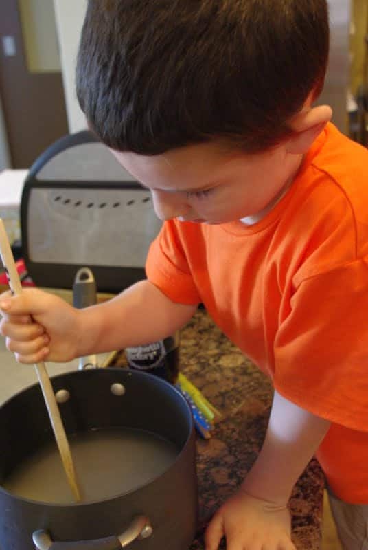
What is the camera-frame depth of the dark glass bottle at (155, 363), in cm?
75.4
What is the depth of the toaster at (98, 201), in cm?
97.6
